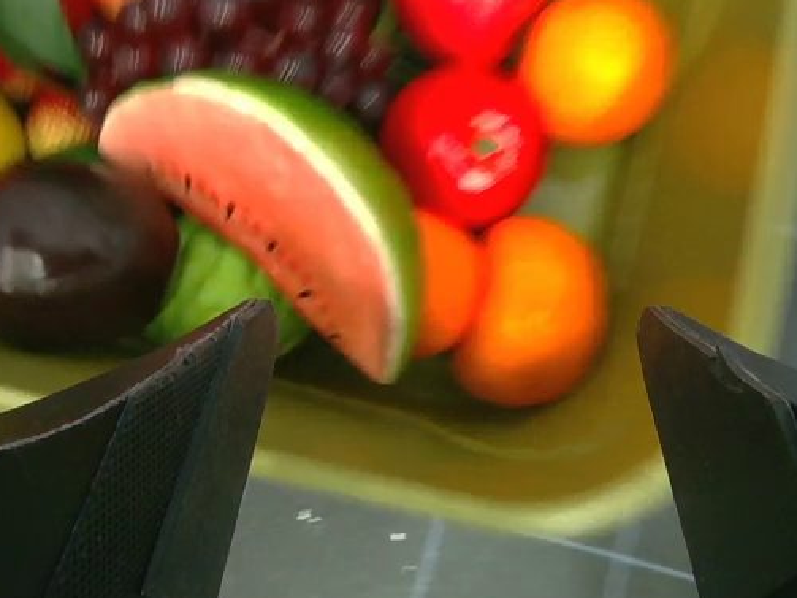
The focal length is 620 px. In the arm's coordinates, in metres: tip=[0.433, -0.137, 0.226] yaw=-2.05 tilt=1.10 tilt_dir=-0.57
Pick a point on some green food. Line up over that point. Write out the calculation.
Green food: at (214, 279)
Spot straight below the gripper: (421, 341)
Offset right in the picture ≈ -0.076 m
Offset up in the picture ≈ 0.023 m
Picture right, in the arm's axes = (cos(yaw), sin(yaw)) = (cos(-2.05), sin(-2.05)) = (-0.461, -0.887)
Picture up, in the arm's axes = (-sin(yaw), cos(yaw)) = (0.887, -0.461)
Move = offset right * picture right + offset up * picture up = -0.076 * (-0.461, -0.887) + 0.023 * (0.887, -0.461) = (0.055, 0.057) m
Target = tip + move = (0.433, -0.137) + (0.055, 0.057) = (0.488, -0.080) m
Length of the move = sqrt(0.055^2 + 0.057^2) = 0.079 m
Lined up before the move (within 0.02 m)? 0.079 >= 0.02, so no
